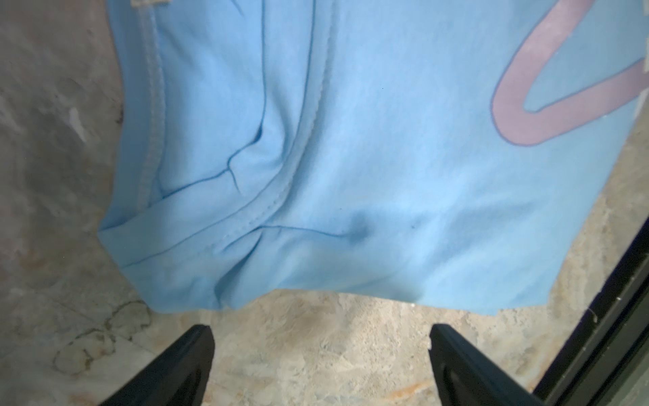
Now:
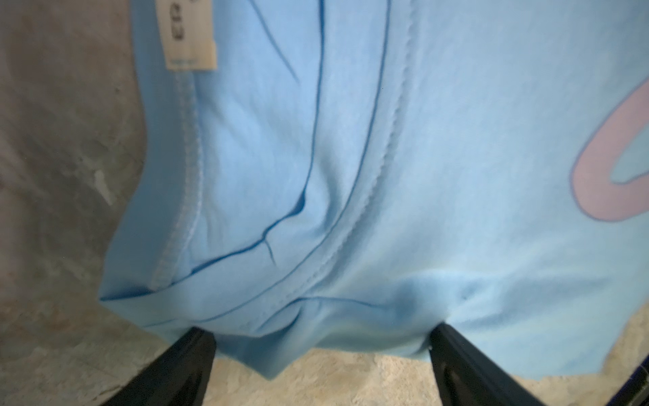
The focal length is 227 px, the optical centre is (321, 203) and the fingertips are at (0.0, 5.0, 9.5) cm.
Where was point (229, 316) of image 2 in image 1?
[195, 238]
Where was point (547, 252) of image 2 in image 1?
[478, 179]
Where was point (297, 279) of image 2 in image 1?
[259, 205]
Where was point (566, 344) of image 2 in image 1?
[510, 278]
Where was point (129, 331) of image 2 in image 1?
[104, 270]
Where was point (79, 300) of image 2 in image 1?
[55, 237]
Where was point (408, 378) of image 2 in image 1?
[373, 321]
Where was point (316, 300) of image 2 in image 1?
[276, 228]
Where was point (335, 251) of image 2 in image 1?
[291, 177]
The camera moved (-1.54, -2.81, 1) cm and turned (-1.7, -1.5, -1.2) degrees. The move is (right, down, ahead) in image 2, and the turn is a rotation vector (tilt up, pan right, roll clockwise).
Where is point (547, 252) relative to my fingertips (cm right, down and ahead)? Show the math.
In image 1: (478, 179)
Lens distortion: small
Without the rotation = (478, 179) rotated by (1.7, 1.5, 1.2) degrees = (488, 175)
Parallax in y = 175 − 252 = -77 px
Pixels from centre = 175 − 203 = -28 px
Depth = (focal length × move down − pixels from centre × move ahead) ÷ parallax = (227 × (-2.81) − (-28) × 1) ÷ (-77) = (-637.87 − (-28)) ÷ (-77) = -609.87 ÷ (-77) = 7.9 cm
Right of the camera = (x − centre x) × depth ÷ focal length = (547 − 321) × 7.9 ÷ 227 = 7.9 cm
Down from the camera = (y − centre y) × depth ÷ focal length = (252 − 203) × 7.9 ÷ 227 = 1.7 cm
Offset = (right, down, depth) − fingertips = (7.9, 1.7, 7.9) − (0.0, 5.0, 9.5) = (7.9, -3.3, -1.6) cm
Between the fingers? no
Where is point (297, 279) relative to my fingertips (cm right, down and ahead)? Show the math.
In image 1: (259, 205)
Lens distortion: small
Without the rotation = (259, 205) rotated by (1.7, 1.5, 1.2) degrees = (265, 197)
Parallax in y = 197 − 279 = -82 px
Pixels from centre = 197 − 203 = -6 px
Depth = (focal length × move down − pixels from centre × move ahead) ÷ parallax = (227 × (-2.81) − (-6) × 1) ÷ (-82) = (-637.87 − (-6)) ÷ (-82) = -631.87 ÷ (-82) = 7.7 cm
Right of the camera ≈ -0.8 cm
Down from the camera ≈ 2.4 cm
Offset = (right, down, depth) − fingertips = (-0.8, 2.4, 7.7) − (0.0, 5.0, 9.5) = (-0.8, -2.6, -1.8) cm
Between the fingers? no
